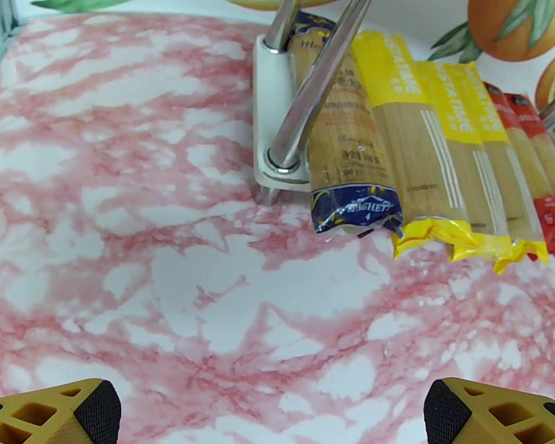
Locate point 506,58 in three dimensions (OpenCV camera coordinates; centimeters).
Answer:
(46.8, -33.5, 54.4)

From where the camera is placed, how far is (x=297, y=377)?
11.14 inches

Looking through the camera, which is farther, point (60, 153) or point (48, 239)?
point (60, 153)

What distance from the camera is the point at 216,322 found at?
0.936 feet

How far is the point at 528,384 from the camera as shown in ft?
1.13

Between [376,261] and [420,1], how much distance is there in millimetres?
438

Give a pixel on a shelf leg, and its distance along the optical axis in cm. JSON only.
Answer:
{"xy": [311, 90], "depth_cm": 20.9}

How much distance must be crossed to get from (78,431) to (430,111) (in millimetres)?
361

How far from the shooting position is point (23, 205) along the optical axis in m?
0.27

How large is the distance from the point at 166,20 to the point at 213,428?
0.51 meters

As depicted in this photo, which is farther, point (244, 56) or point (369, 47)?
point (244, 56)

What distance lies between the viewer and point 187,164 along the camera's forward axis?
341 mm

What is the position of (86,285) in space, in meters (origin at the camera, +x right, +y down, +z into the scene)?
(-0.161, 0.053, 0.265)

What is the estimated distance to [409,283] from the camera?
354 millimetres

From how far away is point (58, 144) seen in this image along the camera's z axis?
31.0 cm

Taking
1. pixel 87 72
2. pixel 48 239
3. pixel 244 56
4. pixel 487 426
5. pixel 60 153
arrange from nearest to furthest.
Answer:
pixel 487 426
pixel 48 239
pixel 60 153
pixel 87 72
pixel 244 56

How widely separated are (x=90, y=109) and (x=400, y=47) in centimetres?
36.5

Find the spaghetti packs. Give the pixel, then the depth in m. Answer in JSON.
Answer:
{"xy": [438, 163], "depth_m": 0.284}

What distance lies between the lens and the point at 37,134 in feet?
1.00
